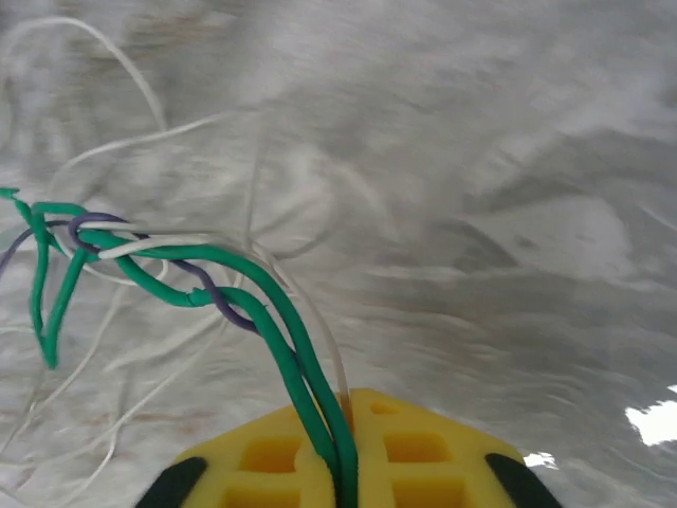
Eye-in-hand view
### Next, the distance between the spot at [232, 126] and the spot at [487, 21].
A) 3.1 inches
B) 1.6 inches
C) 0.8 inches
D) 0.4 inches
A

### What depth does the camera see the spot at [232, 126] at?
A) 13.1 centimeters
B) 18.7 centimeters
A

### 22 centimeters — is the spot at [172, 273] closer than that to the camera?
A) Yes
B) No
A

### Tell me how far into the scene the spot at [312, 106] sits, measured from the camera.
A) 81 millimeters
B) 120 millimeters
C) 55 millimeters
B

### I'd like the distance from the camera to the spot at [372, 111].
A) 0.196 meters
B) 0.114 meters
B

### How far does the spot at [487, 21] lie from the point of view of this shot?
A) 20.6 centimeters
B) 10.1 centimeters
B

